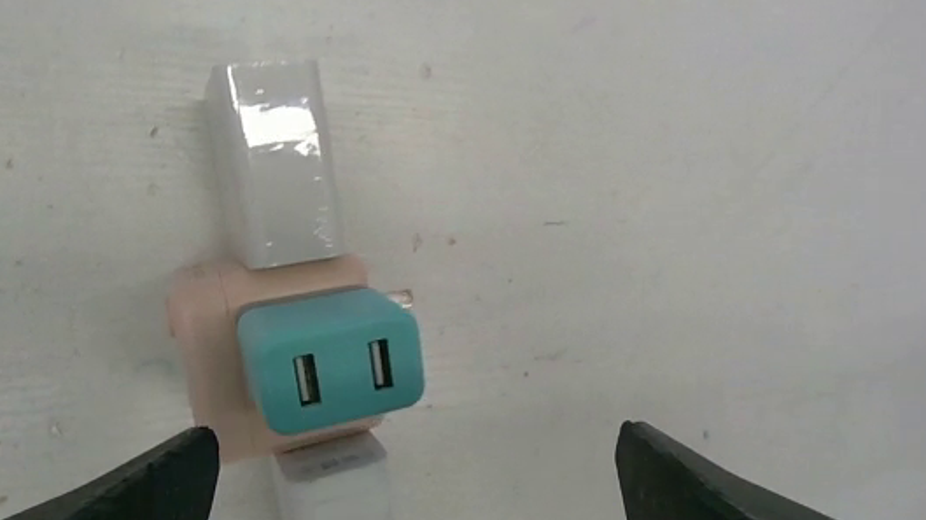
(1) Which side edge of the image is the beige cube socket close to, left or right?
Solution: Left.
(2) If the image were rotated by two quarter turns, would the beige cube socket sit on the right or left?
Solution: Right.
